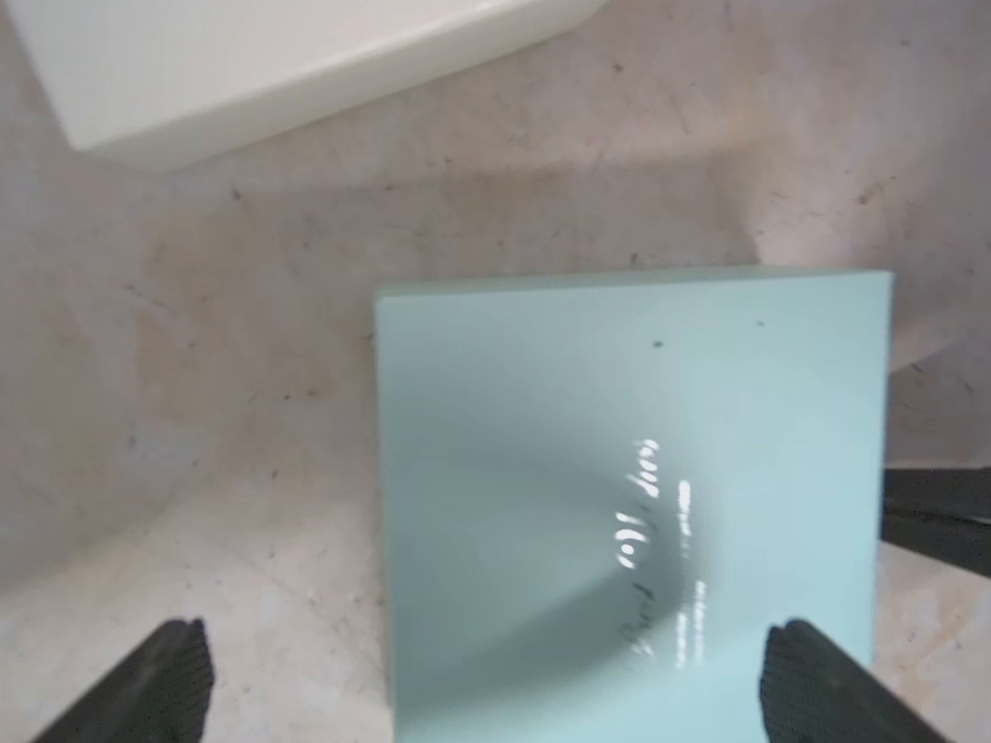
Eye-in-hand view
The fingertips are 3.8 cm off the work surface.
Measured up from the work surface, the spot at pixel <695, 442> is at 3.7 cm.
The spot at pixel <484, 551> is 3.6 cm above the work surface.
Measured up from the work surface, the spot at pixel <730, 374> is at 3.7 cm.
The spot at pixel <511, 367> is 3.6 cm above the work surface.
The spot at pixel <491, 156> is 0.0 cm above the work surface.
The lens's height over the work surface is 12.6 cm.
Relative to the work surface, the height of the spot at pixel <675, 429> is 3.7 cm.
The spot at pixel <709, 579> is 3.8 cm above the work surface.
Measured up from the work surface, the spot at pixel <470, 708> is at 3.7 cm.
